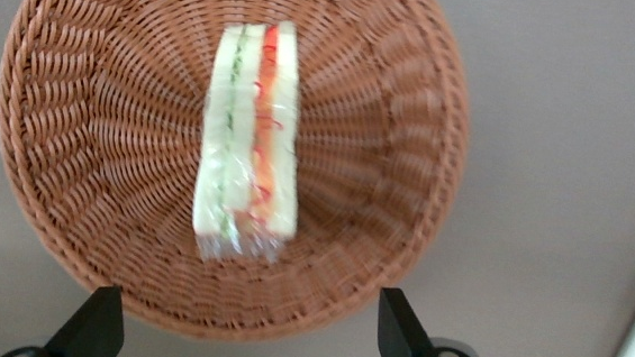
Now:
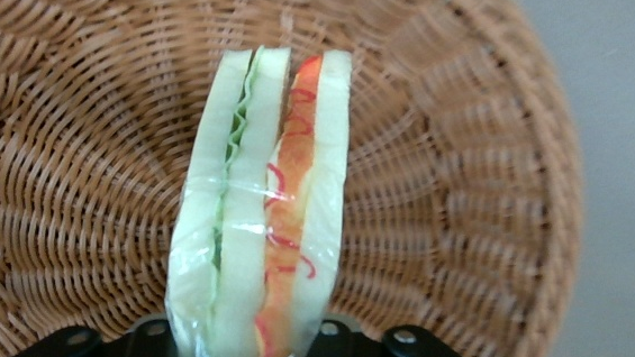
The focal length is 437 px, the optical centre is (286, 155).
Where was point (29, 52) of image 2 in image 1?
[111, 15]
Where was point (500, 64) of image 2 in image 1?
[404, 2]
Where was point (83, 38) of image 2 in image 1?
[143, 5]
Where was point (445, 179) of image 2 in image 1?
[387, 88]
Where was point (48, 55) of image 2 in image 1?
[122, 17]
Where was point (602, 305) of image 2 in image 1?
[515, 181]
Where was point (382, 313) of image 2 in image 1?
[351, 186]
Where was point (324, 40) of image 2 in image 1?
out of view
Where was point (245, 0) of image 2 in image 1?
out of view
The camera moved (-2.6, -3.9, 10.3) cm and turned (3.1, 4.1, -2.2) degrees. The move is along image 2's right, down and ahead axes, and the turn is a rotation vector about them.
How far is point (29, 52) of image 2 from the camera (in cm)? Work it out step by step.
In image 1: (111, 15)
Lens distortion: small
Without the rotation = (111, 15) rotated by (-3.1, -4.1, 2.2) degrees = (82, 29)
Disparity in x = 82 − 29 = 53 px
Pixels from centre = 82 − 286 = -204 px
Depth = (focal length × move right − pixels from centre × move ahead) ÷ disparity = (437 × (-2.6) − (-204) × 10.3) ÷ 53 = (-1136.2 − (-2101.2)) ÷ 53 = 965 ÷ 53 = 18.2 cm
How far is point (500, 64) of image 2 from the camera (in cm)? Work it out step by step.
In image 1: (404, 2)
Lens distortion: small
Without the rotation = (404, 2) rotated by (-3.1, -4.1, 2.2) degrees = (374, 34)
Disparity in x = 374 − 500 = -126 px
Pixels from centre = 374 − 286 = 88 px
Depth = (focal length × move right − pixels from centre × move ahead) ÷ disparity = (437 × (-2.6) − 88 × 10.3) ÷ (-126) = (-1136.2 − 906.4) ÷ (-126) = -2042.6 ÷ (-126) = 16.2 cm
